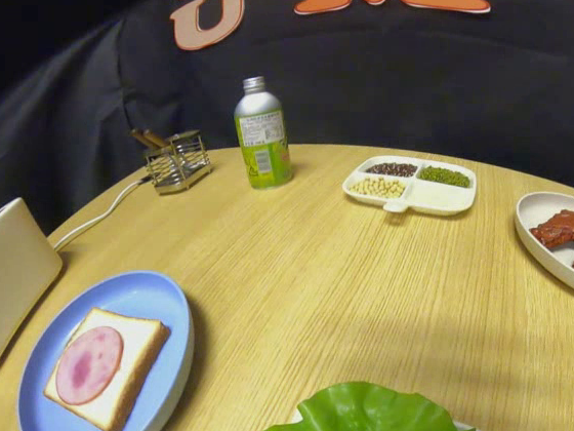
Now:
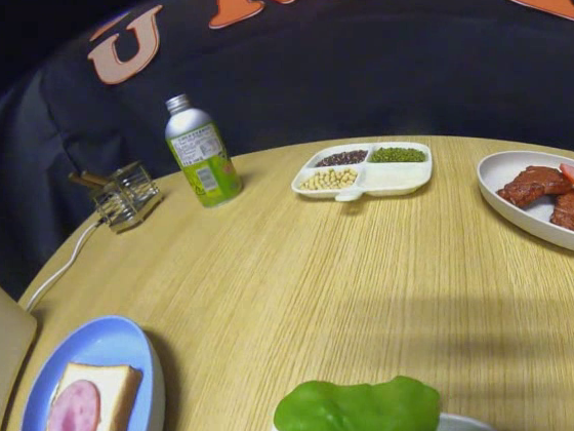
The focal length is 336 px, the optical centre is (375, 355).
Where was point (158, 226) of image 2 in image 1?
[203, 196]
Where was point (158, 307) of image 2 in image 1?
[195, 272]
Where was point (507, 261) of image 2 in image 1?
[527, 294]
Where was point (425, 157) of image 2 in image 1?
[470, 183]
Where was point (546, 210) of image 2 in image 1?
[571, 255]
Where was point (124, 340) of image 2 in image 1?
[160, 296]
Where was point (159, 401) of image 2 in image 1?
[188, 361]
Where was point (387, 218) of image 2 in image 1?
[426, 234]
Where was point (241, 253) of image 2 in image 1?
[285, 240]
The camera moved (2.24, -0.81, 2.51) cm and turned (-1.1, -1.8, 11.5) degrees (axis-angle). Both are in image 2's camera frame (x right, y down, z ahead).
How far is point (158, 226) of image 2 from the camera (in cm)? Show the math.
In image 1: (203, 196)
Lens distortion: too large to triangulate
Depth by eye ≈ 38.1 cm
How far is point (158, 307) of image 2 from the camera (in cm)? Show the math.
In image 1: (195, 272)
Lens distortion: too large to triangulate
Depth by eye ≈ 27.8 cm
